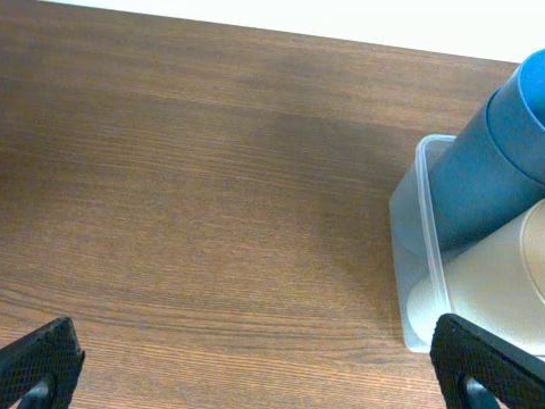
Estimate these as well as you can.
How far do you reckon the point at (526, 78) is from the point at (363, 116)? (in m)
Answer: The distance is about 0.216 meters.
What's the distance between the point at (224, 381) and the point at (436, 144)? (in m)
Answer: They're about 0.276 meters apart.
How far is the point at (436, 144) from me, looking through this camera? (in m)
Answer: Maybe 0.328 meters.
